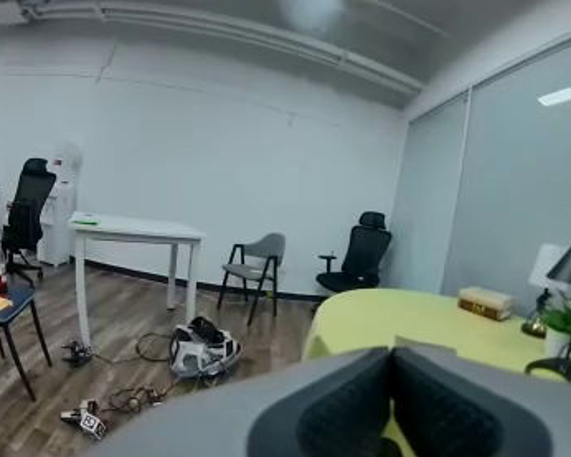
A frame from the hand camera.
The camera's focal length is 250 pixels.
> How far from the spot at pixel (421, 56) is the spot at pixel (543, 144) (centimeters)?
242.0 centimeters
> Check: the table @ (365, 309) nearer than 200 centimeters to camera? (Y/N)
Y
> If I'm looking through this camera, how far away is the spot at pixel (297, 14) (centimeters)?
246.6 centimeters
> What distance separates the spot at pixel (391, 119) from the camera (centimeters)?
281.6 centimeters
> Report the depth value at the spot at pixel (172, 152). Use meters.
2.845 meters
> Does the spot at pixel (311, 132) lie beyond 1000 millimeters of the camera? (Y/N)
Y
